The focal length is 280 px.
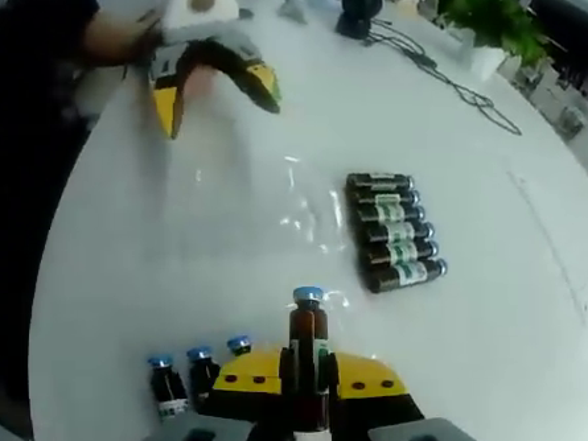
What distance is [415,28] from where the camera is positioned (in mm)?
846

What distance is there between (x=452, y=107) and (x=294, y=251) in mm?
423

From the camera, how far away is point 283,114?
0.992 ft

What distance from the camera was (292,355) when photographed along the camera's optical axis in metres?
0.10

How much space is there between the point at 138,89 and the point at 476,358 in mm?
474

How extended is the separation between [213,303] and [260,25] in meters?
0.57

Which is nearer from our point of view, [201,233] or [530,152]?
[201,233]

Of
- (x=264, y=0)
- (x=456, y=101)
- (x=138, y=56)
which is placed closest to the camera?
(x=138, y=56)

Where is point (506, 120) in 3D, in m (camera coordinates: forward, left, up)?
(0.475, -0.482, 0.230)

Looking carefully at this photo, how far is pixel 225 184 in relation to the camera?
231 mm

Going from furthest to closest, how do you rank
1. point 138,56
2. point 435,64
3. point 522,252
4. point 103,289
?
point 435,64
point 138,56
point 522,252
point 103,289

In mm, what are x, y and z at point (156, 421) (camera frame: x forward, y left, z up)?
(121, 86, -120)

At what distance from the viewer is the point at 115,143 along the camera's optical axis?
0.24 metres

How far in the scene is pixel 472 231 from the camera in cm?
24.9

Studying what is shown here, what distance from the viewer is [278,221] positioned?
21.8cm

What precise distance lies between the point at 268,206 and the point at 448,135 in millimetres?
299

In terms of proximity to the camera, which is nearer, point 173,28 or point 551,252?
point 173,28

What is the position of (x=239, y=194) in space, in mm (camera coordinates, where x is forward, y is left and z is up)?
(227, 45, 21)

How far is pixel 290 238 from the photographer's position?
0.21 meters

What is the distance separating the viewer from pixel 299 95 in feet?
1.09

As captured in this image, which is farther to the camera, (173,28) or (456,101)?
(456,101)

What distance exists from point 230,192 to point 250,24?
48.3 centimetres

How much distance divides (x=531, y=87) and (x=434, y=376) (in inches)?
192.28
